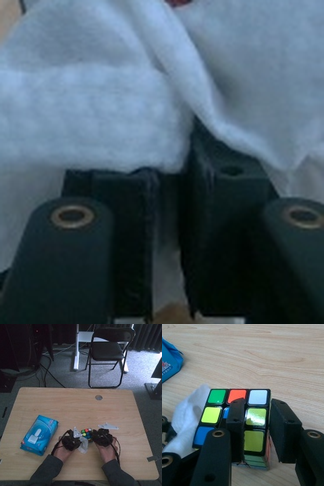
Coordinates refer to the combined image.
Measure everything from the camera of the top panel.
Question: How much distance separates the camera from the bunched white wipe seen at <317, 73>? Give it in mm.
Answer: Around 66 mm.

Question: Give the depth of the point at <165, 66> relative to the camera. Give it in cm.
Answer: The point at <165, 66> sits about 7 cm away.

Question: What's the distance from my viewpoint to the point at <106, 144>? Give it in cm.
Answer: Close to 6 cm.

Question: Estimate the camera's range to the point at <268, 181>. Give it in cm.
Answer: I'd estimate 7 cm.

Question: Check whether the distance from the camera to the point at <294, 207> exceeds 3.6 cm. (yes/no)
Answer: Yes.

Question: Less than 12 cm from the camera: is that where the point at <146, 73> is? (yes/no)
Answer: Yes.

